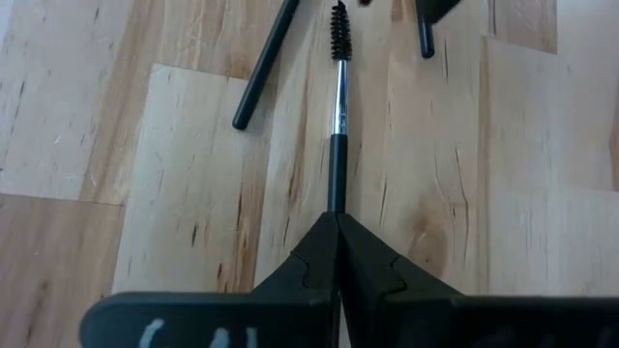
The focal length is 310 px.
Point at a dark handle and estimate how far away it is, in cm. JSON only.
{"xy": [338, 156], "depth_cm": 9.1}
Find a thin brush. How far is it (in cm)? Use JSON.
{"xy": [340, 24], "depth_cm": 9.5}
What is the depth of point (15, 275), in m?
0.080
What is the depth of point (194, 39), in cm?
8.7
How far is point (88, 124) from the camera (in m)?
0.086
